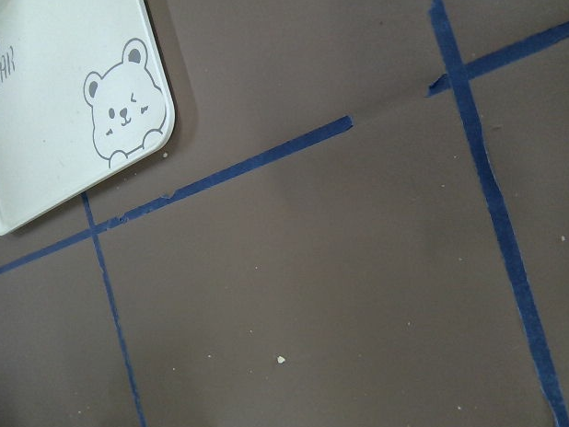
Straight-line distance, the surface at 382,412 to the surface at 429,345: 7 cm.
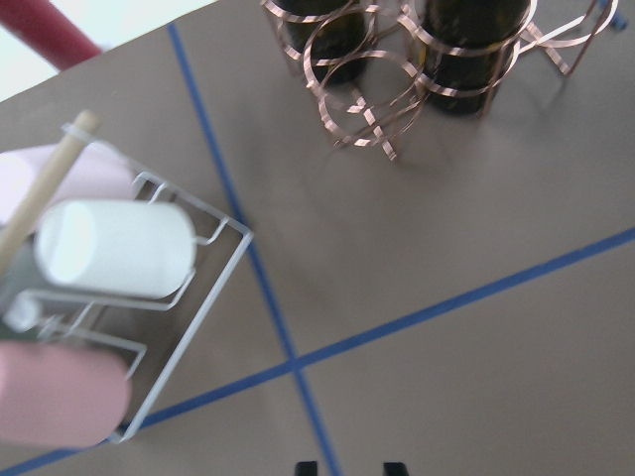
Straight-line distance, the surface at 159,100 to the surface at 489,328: 40 cm.
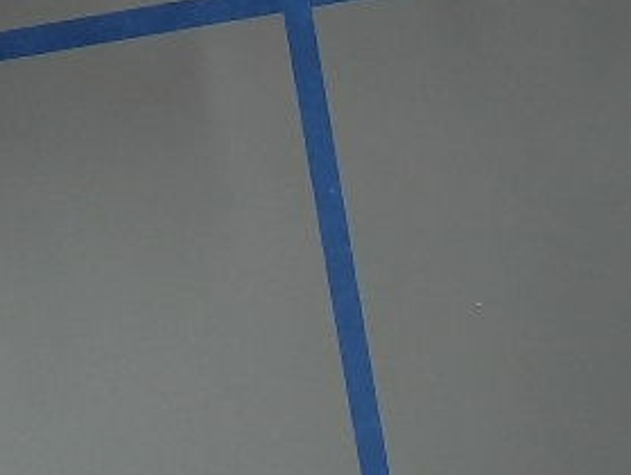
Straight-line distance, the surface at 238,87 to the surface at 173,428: 12 cm.
